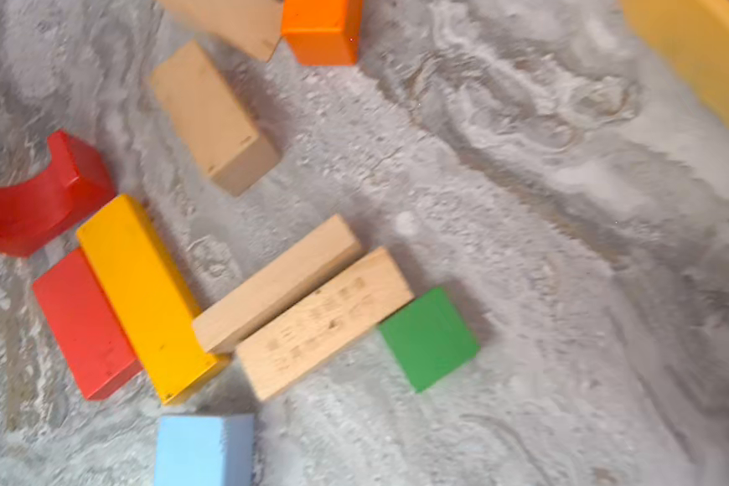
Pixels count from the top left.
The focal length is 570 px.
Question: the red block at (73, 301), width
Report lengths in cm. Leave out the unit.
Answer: 2.9

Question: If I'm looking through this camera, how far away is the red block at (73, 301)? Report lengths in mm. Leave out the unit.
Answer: 259

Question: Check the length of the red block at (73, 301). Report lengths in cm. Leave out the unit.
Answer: 6.3

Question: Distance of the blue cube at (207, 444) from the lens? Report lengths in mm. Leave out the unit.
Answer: 217

